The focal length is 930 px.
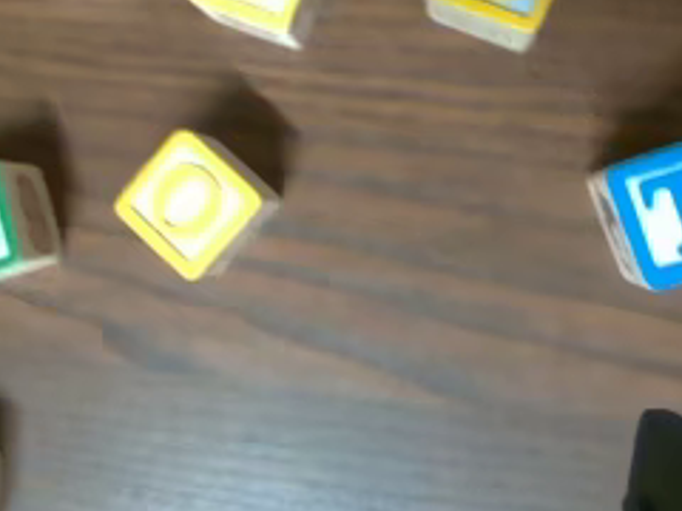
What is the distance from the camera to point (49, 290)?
277 millimetres

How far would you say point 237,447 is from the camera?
273 millimetres

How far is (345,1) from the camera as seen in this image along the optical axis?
0.863 ft

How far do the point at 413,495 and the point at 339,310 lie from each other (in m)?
0.055

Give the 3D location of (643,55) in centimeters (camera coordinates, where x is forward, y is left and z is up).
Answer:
(25.5, -8.0, 5.4)

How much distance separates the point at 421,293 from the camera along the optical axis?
0.265 m

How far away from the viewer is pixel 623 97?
256 millimetres

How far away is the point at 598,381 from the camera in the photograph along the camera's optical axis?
0.856ft

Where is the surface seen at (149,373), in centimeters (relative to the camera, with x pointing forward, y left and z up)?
(27.5, 5.8, -3.5)

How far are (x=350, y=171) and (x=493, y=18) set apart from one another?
0.060m

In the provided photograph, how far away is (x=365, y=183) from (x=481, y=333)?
5.3 centimetres

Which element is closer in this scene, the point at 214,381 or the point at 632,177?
the point at 632,177

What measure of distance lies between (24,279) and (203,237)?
0.241 ft

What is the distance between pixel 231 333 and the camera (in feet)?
0.890

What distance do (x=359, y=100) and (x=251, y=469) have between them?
111 mm

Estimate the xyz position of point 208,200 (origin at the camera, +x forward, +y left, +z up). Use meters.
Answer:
(0.240, 0.035, 0.015)

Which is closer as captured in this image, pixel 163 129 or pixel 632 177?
pixel 632 177

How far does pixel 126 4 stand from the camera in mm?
270

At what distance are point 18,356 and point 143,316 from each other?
4.3cm

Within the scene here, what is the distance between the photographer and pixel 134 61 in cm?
27.0

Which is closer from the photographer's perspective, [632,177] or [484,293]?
[632,177]
